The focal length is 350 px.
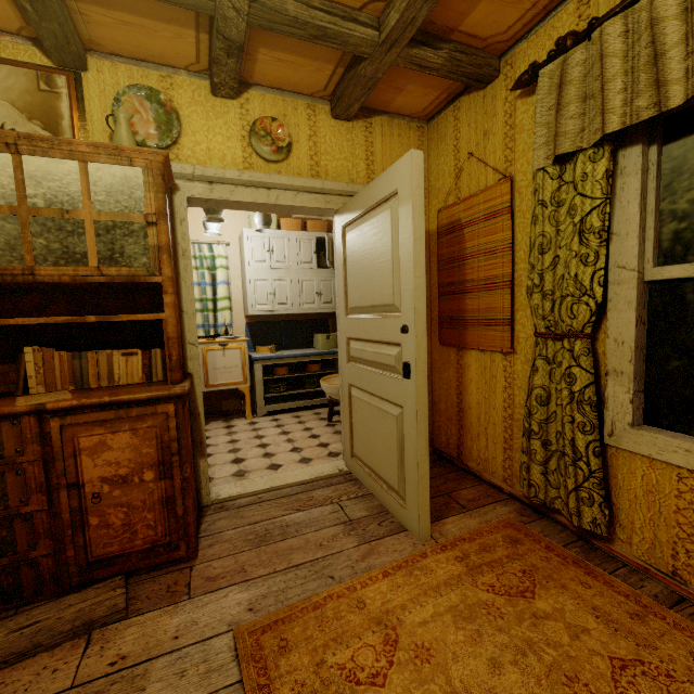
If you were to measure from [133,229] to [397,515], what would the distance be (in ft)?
7.28

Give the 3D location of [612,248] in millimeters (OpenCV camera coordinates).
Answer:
(1289, -477, 1688)

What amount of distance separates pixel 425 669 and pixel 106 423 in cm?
173

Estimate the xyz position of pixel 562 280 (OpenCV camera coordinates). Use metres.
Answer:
(1.15, -0.36, 1.85)

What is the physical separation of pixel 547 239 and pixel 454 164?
46.3 inches

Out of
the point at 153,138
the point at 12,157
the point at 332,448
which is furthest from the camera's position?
the point at 332,448

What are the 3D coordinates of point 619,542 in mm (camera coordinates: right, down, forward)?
(1398, 1004, 1779)

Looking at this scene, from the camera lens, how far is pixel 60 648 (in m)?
1.41

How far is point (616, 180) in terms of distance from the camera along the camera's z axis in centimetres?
165

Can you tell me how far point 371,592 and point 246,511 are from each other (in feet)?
3.60

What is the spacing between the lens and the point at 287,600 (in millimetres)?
1612

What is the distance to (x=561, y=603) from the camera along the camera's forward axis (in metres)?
1.52

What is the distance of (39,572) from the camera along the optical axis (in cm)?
165

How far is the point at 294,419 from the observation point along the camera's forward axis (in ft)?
14.6

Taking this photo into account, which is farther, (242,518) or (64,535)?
(242,518)

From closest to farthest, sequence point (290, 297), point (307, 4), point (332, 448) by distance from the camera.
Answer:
point (307, 4) → point (332, 448) → point (290, 297)

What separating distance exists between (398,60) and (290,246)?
288cm

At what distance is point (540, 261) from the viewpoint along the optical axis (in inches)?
76.1

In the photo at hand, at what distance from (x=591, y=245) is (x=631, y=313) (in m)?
0.38

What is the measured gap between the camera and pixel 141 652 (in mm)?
1386

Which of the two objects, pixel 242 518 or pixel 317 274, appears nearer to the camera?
pixel 242 518

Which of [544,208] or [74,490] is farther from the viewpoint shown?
[544,208]

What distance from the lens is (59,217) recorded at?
169 cm
